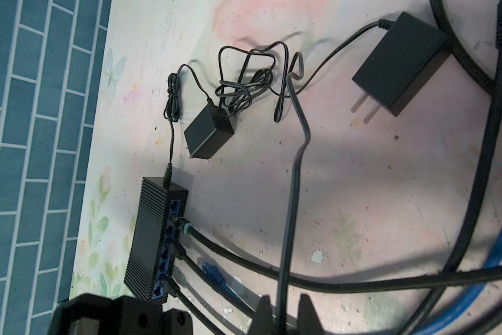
Q: Putting the wall adapter and the thin power lead in a lunchbox without changing their sideways order in the image, on which side does the wall adapter end up: left or right?
A: Right.
Q: Discarding the one that sits higher in the picture, which of the switch or the thin power lead is kept?
A: The switch.
Q: From the camera, which is not to the left of the other, the blue plug at (211, 272) or the wall adapter?
A: The wall adapter.
Q: Switching sharp focus from the wall adapter to the green-collared plug at (184, 228), should the focus distance move farther or nearer?
A: Farther.
